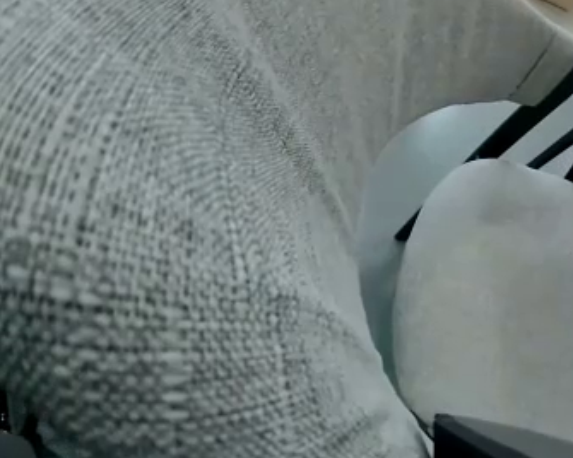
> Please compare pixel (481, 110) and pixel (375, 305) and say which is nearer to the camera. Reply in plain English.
Pixel (375, 305), it seems.
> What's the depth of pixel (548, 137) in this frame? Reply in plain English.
Looks like 77.9 centimetres.
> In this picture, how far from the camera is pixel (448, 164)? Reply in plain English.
Looks like 81.7 centimetres.
